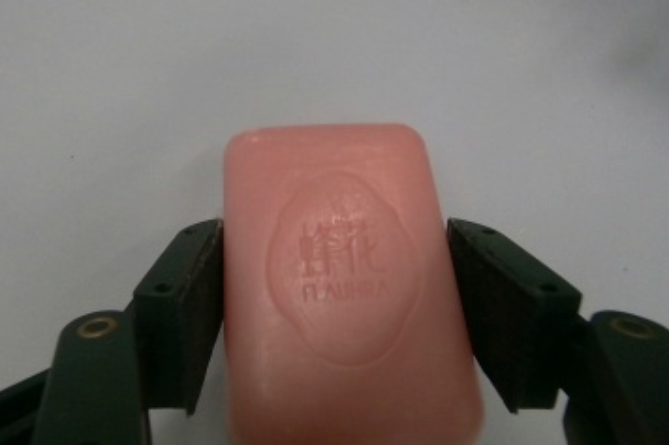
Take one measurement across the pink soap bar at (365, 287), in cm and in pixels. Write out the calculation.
Real size ≈ 4.7 cm
Endpoints: (226, 291), (456, 285)
Size in the image = √((456 − 226)² + (291 − 285)²) = 230 px
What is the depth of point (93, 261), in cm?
11.7
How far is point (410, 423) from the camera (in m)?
0.073
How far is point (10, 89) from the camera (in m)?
0.139
